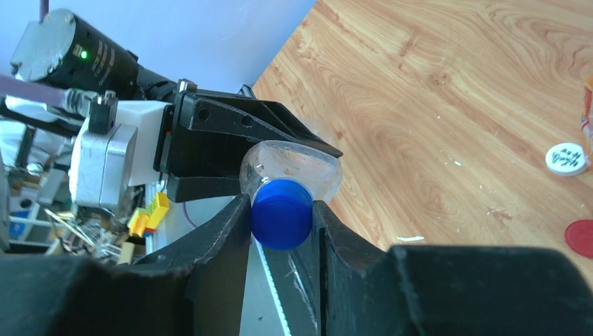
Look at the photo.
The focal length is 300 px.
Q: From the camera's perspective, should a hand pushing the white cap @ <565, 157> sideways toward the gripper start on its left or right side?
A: Right
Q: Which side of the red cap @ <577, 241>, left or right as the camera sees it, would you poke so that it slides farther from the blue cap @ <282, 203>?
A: Left
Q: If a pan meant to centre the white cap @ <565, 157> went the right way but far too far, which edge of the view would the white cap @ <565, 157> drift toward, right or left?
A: Left
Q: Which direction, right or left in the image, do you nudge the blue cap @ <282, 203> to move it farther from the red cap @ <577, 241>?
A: Left
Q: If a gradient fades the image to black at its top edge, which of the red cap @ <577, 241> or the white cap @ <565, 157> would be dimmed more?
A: The white cap
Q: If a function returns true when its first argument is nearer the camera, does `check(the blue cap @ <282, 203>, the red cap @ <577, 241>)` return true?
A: Yes
